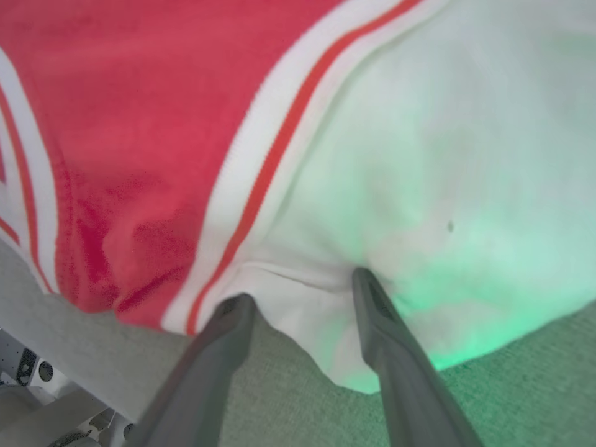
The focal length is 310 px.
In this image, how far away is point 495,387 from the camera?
0.301 ft

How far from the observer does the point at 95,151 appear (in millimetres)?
107

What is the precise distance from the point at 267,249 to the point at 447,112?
6.9 cm

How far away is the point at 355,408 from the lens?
0.319 feet

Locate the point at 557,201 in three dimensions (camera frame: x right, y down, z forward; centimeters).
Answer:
(7.7, -0.7, 8.8)

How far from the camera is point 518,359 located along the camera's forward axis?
89 mm

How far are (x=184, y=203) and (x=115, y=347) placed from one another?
6.8 cm

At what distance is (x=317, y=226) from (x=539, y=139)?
6.9cm

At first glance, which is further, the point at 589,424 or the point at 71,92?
the point at 71,92

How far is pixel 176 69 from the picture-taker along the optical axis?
0.333ft

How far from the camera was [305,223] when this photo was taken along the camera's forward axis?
0.326 ft

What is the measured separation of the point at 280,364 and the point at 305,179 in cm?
6.2

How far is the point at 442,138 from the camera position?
8.8 centimetres

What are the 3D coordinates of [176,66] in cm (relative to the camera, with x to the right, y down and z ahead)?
(-4.1, -5.3, 10.1)

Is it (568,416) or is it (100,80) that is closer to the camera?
(568,416)

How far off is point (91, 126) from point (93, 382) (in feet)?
0.331

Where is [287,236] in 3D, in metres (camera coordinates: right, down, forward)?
(-0.003, 0.004, 0.102)

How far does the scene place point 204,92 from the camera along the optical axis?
3.89 inches

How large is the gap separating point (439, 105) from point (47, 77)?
13.5 centimetres

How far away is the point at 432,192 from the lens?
0.090 m
